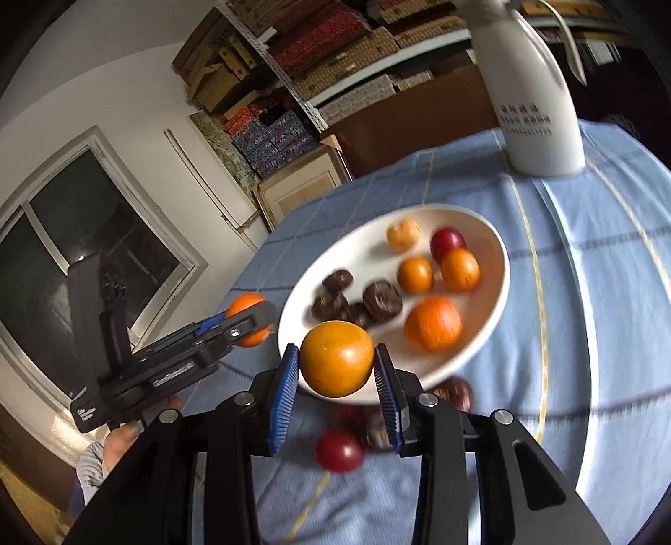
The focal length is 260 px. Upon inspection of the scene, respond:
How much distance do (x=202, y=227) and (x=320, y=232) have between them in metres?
1.079

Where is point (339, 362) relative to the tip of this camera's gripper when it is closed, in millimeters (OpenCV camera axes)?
(0, -4, -22)

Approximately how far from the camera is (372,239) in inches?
13.95

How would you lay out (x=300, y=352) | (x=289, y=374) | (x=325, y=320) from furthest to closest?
(x=325, y=320)
(x=300, y=352)
(x=289, y=374)

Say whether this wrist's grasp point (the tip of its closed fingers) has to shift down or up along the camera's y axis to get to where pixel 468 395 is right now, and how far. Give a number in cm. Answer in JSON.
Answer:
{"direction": "down", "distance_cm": 3.9}

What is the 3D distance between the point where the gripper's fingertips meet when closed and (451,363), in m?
0.079

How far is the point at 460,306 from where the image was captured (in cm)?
21.4

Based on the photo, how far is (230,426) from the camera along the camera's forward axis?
0.063 meters

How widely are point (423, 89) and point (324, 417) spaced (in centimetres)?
118.1

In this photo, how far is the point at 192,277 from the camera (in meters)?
1.278

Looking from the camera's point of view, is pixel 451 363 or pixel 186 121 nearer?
pixel 451 363

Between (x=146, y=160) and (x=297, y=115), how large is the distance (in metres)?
0.881

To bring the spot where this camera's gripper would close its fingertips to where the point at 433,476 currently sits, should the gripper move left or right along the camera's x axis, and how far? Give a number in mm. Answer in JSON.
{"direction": "right", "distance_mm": 22}

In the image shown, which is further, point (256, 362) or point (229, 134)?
point (229, 134)

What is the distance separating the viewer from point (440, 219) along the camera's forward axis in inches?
11.39

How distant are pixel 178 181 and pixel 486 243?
1.507 m

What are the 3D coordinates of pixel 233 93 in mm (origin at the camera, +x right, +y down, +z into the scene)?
(-629, -1160, 1143)

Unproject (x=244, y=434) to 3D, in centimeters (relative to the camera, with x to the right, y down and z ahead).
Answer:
(-2.8, 4.4, 6.4)

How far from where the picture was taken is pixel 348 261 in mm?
359

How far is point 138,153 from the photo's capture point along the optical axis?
95.8cm

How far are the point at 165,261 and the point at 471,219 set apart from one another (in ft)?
4.873

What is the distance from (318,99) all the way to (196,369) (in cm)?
129.9

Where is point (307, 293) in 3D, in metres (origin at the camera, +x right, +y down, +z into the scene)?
(-0.041, 0.010, 0.342)

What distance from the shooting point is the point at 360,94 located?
96.1 centimetres

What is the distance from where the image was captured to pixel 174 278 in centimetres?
124.1

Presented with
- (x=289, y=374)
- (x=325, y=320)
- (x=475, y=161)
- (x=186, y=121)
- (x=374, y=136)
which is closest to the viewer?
(x=289, y=374)

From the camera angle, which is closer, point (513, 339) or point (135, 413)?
point (135, 413)
